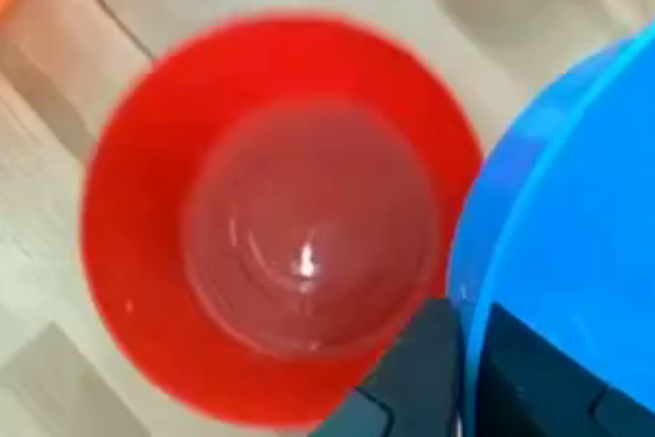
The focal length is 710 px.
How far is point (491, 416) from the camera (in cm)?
8.5
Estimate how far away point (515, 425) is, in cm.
7.6
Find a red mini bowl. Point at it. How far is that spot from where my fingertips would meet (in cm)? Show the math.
Where the fingertips would meet: pixel (474, 338), depth ≈ 10.9 cm
Red mini bowl: pixel (288, 156), depth ≈ 24.4 cm
Forward = object depth - fingertip depth = 24.4 - 10.9 = 13.5 cm
Right of the fingertips ≈ -5.1 cm
Down from the fingertips ≈ -4.0 cm
Straight-line distance = sqrt(forward^2 + right^2 + down^2) = sqrt(13.5^2 + (-5.1)^2 + (-4.0)^2) = 15.0 cm
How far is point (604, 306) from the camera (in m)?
0.14
